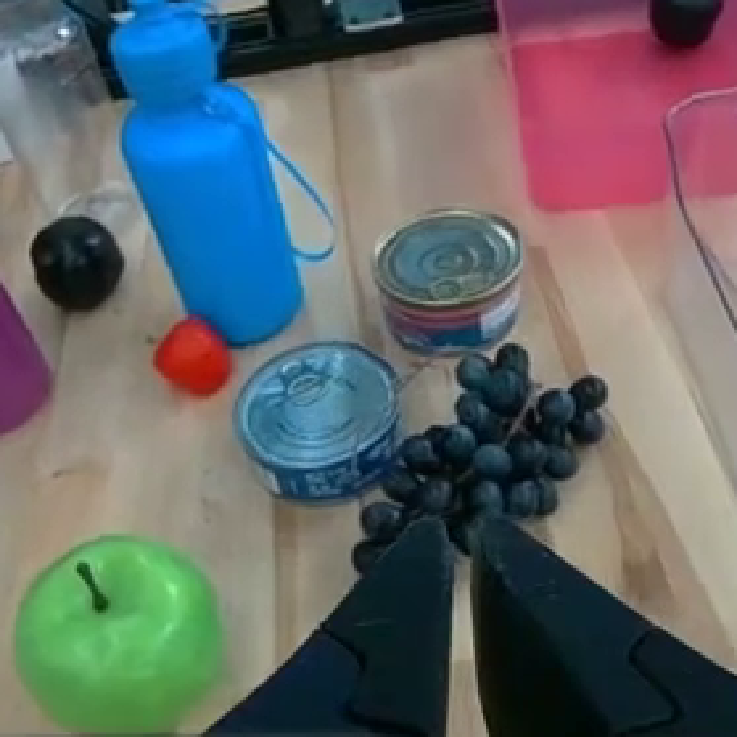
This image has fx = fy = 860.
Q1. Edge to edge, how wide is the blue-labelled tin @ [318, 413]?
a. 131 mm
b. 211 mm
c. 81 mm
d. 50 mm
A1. c

